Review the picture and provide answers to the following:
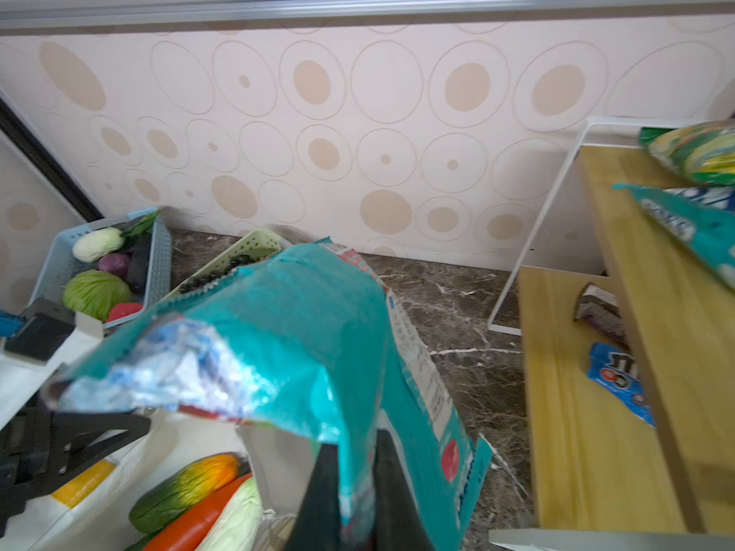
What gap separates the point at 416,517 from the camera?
6.3 cm

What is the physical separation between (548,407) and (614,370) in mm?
75

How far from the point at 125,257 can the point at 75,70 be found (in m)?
0.324

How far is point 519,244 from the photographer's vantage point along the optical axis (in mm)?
596

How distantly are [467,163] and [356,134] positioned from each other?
0.607 ft

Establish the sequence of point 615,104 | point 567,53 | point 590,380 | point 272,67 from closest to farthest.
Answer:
point 590,380 → point 567,53 → point 615,104 → point 272,67

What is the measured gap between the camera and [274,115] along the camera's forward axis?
0.508m

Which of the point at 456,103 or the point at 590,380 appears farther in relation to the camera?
the point at 456,103

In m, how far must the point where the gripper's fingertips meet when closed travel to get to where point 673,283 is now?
0.225

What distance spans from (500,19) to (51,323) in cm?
51.1

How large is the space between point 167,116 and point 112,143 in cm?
18.1

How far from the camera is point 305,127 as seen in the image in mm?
514

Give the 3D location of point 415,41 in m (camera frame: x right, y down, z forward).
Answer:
(0.060, -0.279, 0.391)

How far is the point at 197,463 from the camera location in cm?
39.5

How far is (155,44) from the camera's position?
45.9 centimetres

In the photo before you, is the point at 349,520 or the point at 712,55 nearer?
the point at 349,520

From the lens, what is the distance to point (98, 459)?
0.271 m

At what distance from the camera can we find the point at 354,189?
1.927ft

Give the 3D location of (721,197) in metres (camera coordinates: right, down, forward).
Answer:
(0.206, -0.043, 0.185)

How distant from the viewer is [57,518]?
0.921 ft

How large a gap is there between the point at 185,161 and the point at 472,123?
554 millimetres

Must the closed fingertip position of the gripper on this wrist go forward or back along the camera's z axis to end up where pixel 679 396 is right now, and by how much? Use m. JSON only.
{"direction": "forward", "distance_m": 0.064}

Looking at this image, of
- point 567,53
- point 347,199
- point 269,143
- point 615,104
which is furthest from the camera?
point 347,199

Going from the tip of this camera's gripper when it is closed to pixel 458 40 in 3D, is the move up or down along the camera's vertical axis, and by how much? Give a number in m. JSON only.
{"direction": "up", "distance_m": 0.321}

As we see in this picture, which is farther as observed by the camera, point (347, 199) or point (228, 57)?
point (347, 199)

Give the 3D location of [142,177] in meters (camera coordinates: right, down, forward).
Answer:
(-0.512, -0.207, 0.681)

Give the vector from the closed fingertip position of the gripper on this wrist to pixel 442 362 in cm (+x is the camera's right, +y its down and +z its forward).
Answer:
(12.9, 8.8, 43.2)
